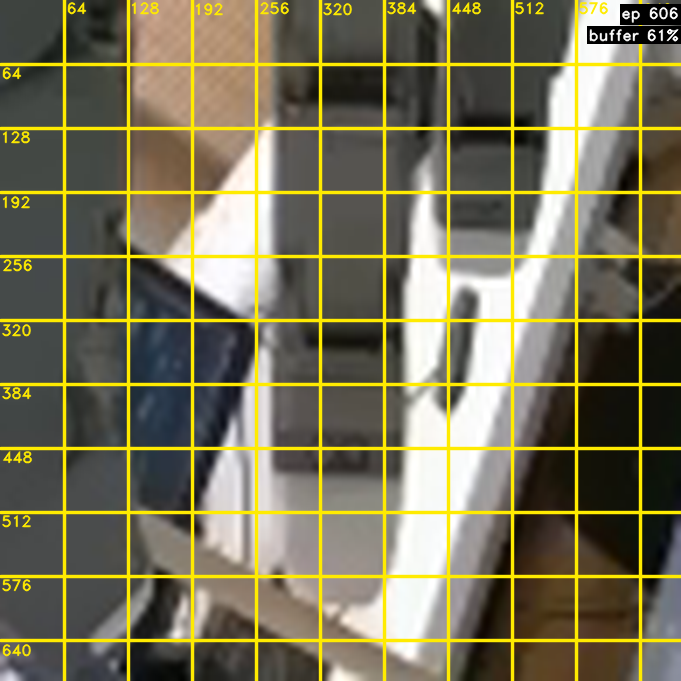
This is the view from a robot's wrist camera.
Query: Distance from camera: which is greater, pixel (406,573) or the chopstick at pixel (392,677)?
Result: pixel (406,573)
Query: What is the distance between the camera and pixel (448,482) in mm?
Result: 563 millimeters
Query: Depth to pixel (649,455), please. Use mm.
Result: 842 millimeters
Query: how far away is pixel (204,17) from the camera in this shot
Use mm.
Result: 2370 millimeters
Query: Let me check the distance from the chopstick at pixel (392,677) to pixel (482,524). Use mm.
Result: 382 millimeters
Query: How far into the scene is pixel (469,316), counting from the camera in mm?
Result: 613 millimeters
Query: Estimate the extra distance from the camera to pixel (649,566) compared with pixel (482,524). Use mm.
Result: 258 millimeters
